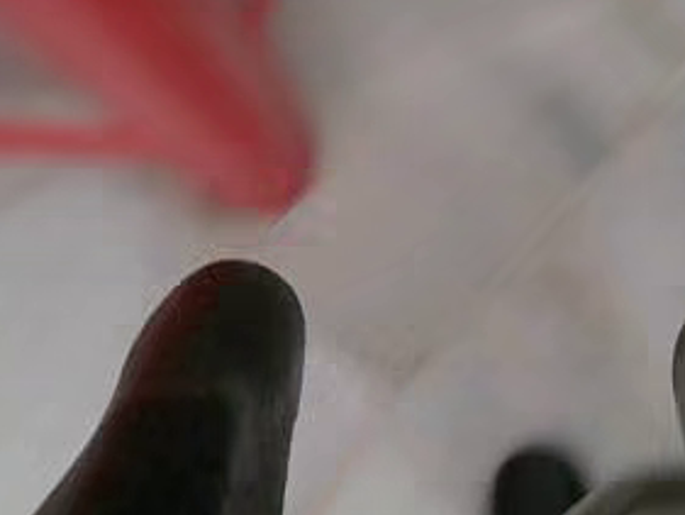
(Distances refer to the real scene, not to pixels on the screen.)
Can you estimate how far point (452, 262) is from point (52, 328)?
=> About 26.0 cm, straight-line.
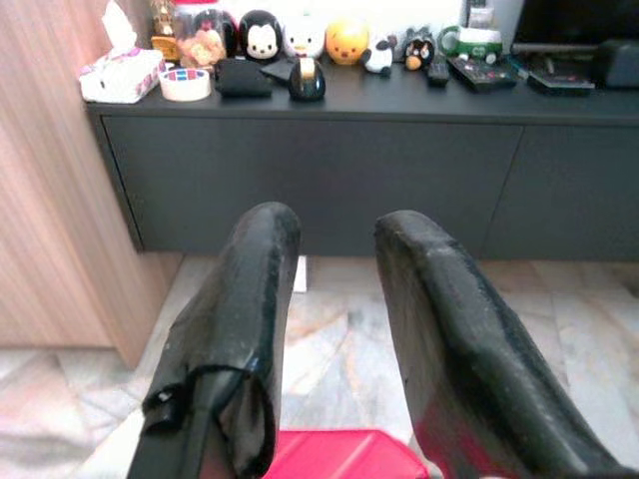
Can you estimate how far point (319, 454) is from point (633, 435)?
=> About 81.6 cm, straight-line.
